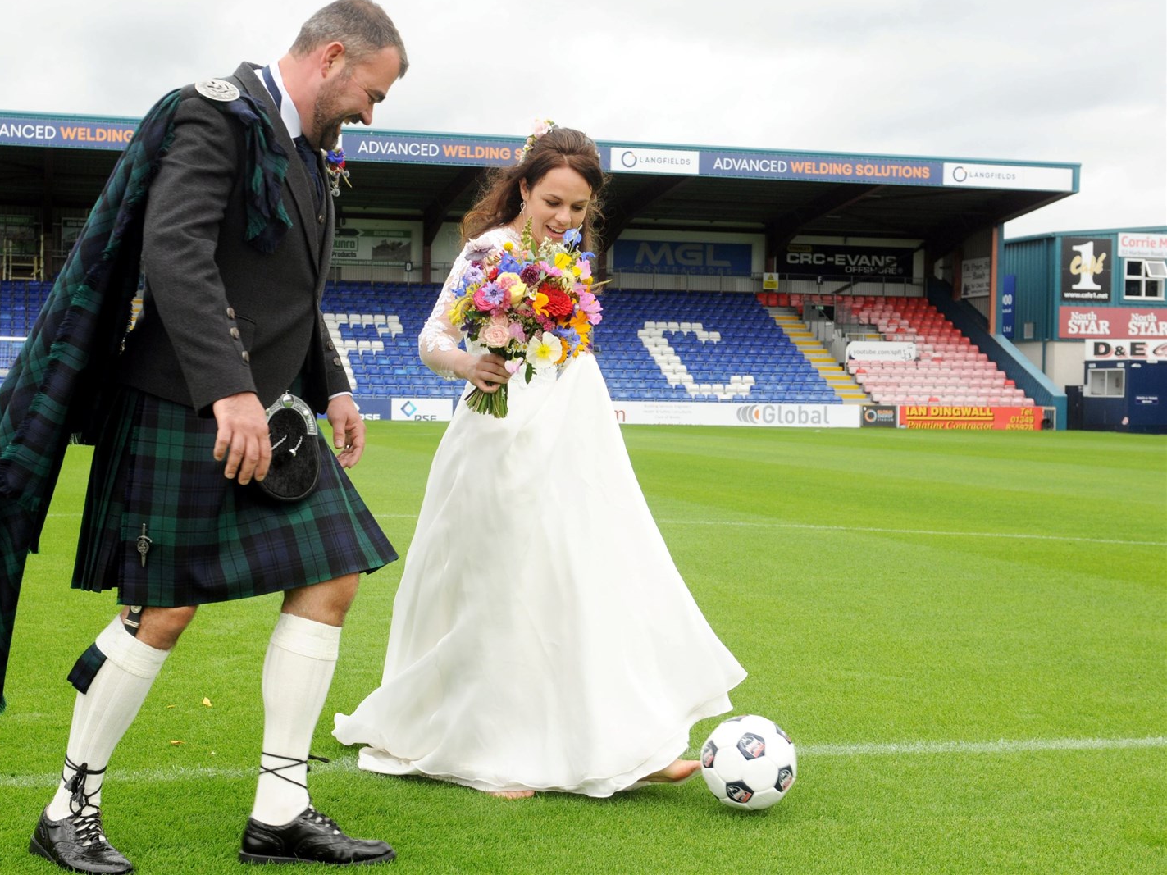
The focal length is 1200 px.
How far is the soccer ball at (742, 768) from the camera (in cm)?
304.1
